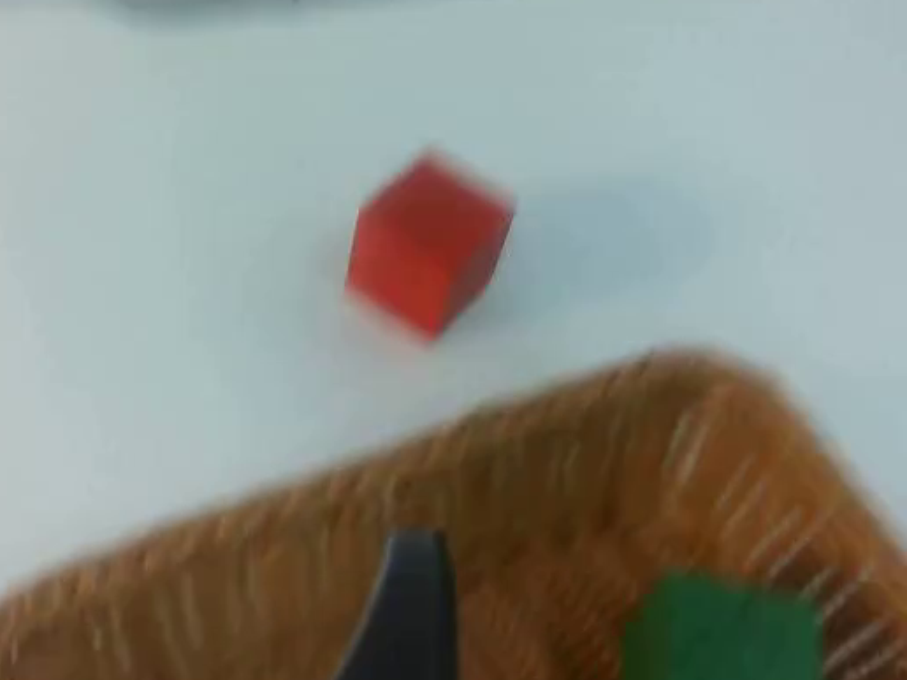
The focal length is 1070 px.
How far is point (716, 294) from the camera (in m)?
0.507
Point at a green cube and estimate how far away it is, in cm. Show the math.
Location: (705, 643)
Edge pixels: (623, 640), (819, 640)
Apparent span = 819 - 623 = 196 px
Real span ≈ 6.0 cm
Depth = focal length × real span / apparent span = 1070 × 6.0 / 196 = 32.8 cm
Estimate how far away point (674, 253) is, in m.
0.521
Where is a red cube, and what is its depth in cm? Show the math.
Location: (433, 232)
Edge pixels: (385, 308), (468, 177)
Apparent span = √((468 - 385)² + (308 - 177)²) = 155 px
Real span ≈ 6.6 cm
Depth = focal length × real span / apparent span = 1070 × 6.6 / 155 = 45.6 cm
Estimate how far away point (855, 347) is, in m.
0.497
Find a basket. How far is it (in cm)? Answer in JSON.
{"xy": [658, 464], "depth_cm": 40.2}
